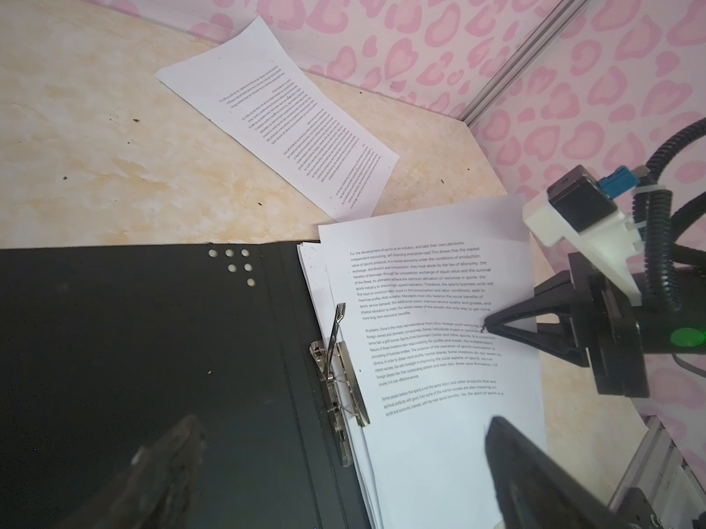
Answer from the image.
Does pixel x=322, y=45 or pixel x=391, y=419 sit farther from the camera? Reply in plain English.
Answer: In terms of distance to the camera, between pixel x=322, y=45 and pixel x=391, y=419 the larger belongs to pixel x=322, y=45.
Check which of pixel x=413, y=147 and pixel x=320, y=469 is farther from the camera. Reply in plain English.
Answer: Of pixel x=413, y=147 and pixel x=320, y=469, the one with the larger depth is pixel x=413, y=147.
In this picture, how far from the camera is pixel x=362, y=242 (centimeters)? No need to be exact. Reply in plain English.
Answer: Pixel x=362, y=242 lies at roughly 33 cm from the camera.
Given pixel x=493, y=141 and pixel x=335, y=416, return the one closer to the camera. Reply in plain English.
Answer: Of pixel x=493, y=141 and pixel x=335, y=416, the camera is closer to pixel x=335, y=416.
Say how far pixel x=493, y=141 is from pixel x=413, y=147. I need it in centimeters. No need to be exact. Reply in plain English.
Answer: The 3D distance between pixel x=493, y=141 and pixel x=413, y=147 comes to 33 cm.
